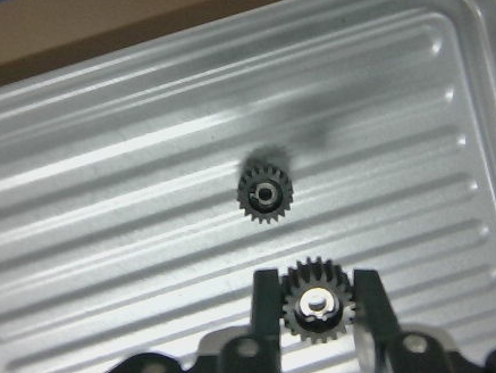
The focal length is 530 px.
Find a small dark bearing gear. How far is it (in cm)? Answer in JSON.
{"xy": [316, 287], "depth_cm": 15.7}
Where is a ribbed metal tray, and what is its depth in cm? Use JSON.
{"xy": [84, 239], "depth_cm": 20.6}
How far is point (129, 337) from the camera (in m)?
0.212
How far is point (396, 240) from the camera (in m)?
0.212
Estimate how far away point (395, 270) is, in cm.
21.4
